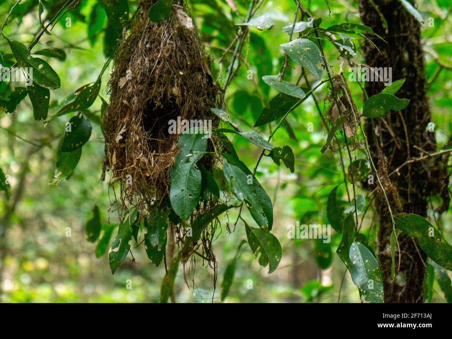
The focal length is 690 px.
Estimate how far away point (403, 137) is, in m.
1.103
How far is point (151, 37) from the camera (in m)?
0.981
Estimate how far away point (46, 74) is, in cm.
90.4
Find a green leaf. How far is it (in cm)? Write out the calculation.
Position in the image: (186, 173)
Opposite edges: (180, 217), (194, 128)
Apparent span = sqrt((194 - 180)**2 + (217 - 128)**2) = 90 px
Real span ~ 10.5 cm
Distance from the camera = focal length * real span / apparent span = 690 * 10.5 / 90 = 80.5 cm
